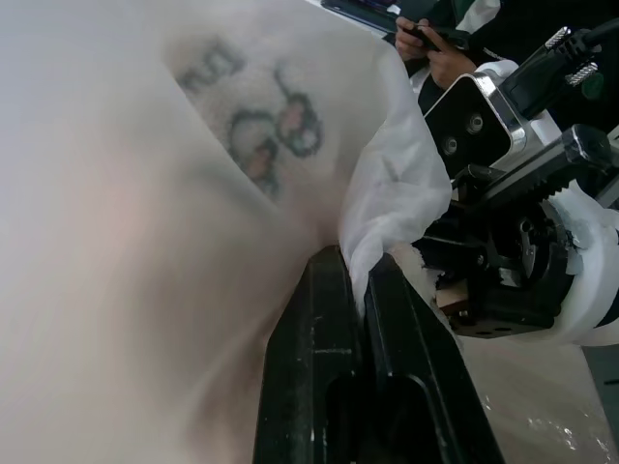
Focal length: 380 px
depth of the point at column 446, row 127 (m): 0.15
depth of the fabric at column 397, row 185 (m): 0.09
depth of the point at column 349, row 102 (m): 0.10
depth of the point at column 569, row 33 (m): 0.12
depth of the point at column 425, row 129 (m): 0.10
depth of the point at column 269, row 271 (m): 0.09
